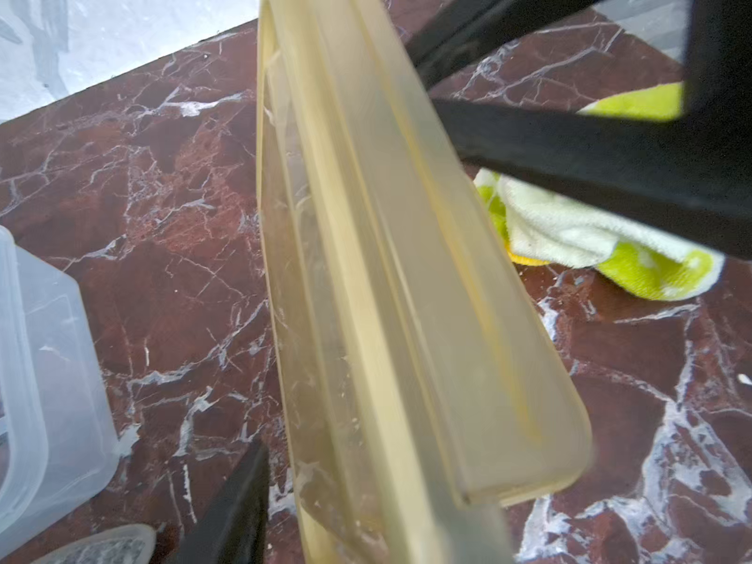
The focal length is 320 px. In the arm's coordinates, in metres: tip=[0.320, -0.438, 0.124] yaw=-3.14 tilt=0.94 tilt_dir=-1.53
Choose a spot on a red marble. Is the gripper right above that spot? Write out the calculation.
Red marble: at (115, 179)
Going straight down, the gripper lands at: (352, 455)
Error right in the image ≈ -0.222 m
Error up in the image ≈ 0.217 m
Image right, in the arm's axes = (cos(yaw), sin(yaw)) = (cos(-3.14), sin(-3.14)) = (-1.000, -0.002)
Image up, in the arm's axes = (-sin(yaw), cos(yaw)) = (0.002, -1.000)
Move = error right · image right + error up · image up = -0.222 · (-1.000, -0.002) + 0.217 · (0.002, -1.000) = (0.222, -0.217) m
New position = tip + move = (0.320, -0.438) + (0.222, -0.217) = (0.542, -0.655) m
Distance to move = √(0.222² + (-0.217)²) = 0.310 m
Lined up (within 0.02 m)? 0.310 ≥ 0.02, so no
